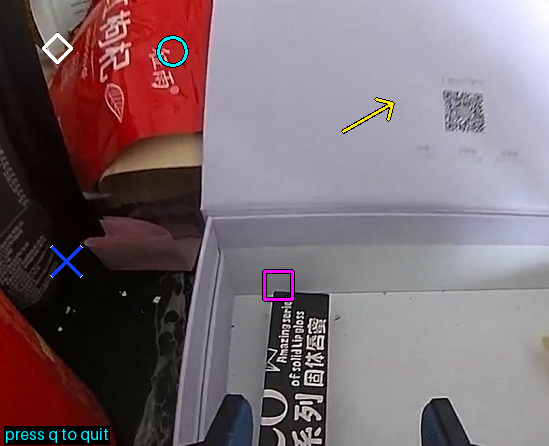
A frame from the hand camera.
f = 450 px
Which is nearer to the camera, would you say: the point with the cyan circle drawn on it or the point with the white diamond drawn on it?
point with the cyan circle drawn on it

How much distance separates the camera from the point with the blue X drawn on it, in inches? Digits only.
8.8

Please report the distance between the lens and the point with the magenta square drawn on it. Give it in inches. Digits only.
8.4

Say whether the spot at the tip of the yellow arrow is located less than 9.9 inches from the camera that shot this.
yes

